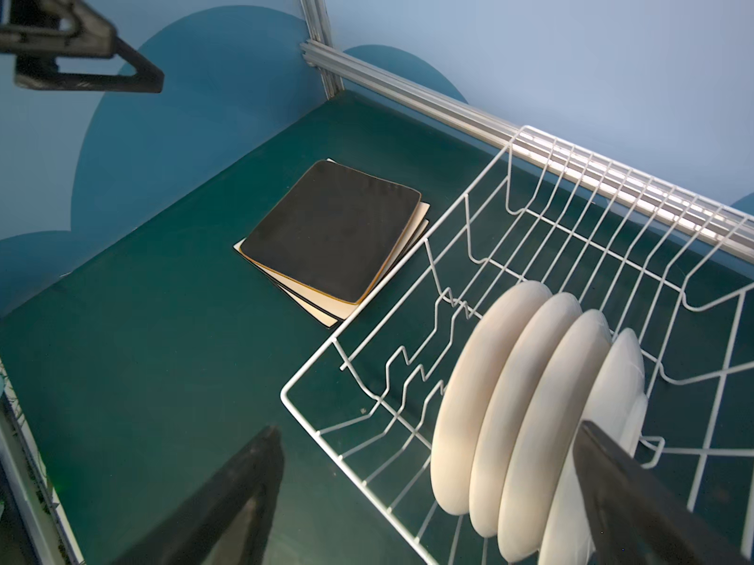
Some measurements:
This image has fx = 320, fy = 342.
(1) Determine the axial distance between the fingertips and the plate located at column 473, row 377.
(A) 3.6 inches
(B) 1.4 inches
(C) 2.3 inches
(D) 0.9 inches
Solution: (A) 3.6 inches
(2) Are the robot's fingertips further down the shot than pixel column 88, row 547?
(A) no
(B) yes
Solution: (A) no
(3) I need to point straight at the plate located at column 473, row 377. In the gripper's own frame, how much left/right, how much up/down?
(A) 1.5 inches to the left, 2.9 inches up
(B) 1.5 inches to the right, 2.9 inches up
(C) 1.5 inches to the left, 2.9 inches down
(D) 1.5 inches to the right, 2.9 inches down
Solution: (D) 1.5 inches to the right, 2.9 inches down
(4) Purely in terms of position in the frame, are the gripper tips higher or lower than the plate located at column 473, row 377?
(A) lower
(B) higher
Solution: (A) lower
